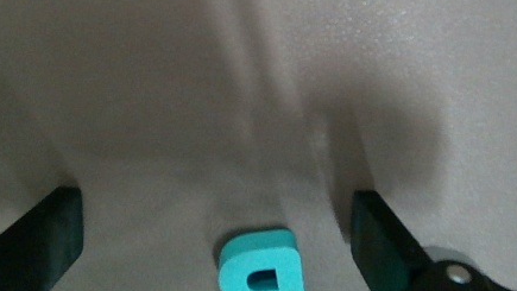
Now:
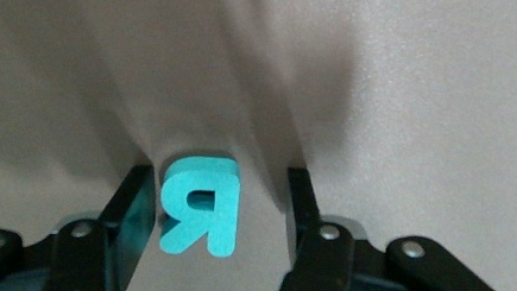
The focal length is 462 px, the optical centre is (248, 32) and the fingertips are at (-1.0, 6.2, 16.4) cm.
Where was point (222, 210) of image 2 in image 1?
[288, 288]
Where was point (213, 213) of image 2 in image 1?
out of view
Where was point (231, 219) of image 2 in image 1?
out of view
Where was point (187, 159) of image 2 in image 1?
[237, 240]
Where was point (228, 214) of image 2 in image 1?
[295, 290]
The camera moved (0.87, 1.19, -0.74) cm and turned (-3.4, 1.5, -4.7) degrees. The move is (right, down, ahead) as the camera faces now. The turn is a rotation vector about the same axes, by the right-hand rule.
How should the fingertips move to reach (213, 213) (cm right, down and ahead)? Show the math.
Match in image 1: out of view, so can't triangulate
Depth ≈ 14.6 cm
Right of the camera = (x - centre x) · depth / focal length = (213 - 248) · 14.6 / 462 = -1.1 cm
Down from the camera = (y - centre y) · depth / focal length = (213 - 32) · 14.6 / 462 = 5.7 cm
From the fingertips = (right, down, depth) - fingertips = (-1.1, 5.7, 14.6) - (-1.0, 6.2, 16.4) = (-0.1, -0.5, -1.8) cm
Between the fingers? yes
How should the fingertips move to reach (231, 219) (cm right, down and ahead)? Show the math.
Match in image 1: out of view, so can't triangulate
Depth ≈ 14.7 cm
Right of the camera = (x - centre x) · depth / focal length = (231 - 248) · 14.7 / 462 = -0.5 cm
Down from the camera = (y - centre y) · depth / focal length = (219 - 32) · 14.7 / 462 = 6.0 cm
From the fingertips = (right, down, depth) - fingertips = (-0.5, 6.0, 14.7) - (-1.0, 6.2, 16.4) = (0.5, -0.2, -1.7) cm
Between the fingers? yes
